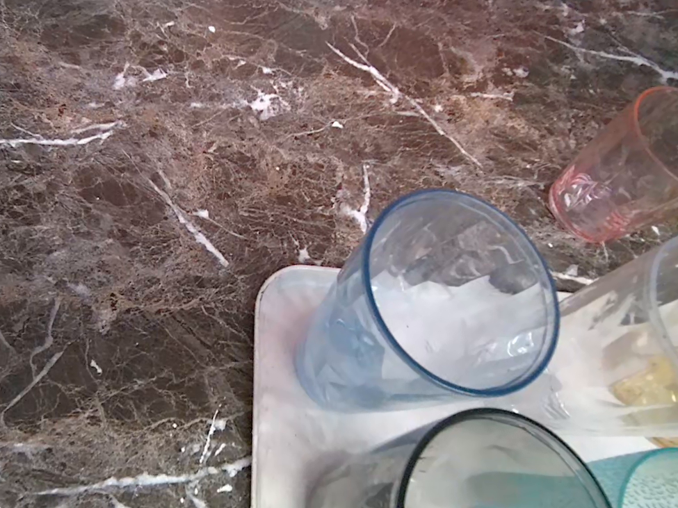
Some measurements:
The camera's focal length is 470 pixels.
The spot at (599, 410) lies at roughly 28 centimeters from the camera.
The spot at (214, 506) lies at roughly 26 centimeters from the camera.
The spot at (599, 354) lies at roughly 27 centimeters from the camera.
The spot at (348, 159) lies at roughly 40 centimeters from the camera.
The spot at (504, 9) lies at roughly 54 centimeters from the camera.
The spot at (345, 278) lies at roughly 21 centimeters from the camera.
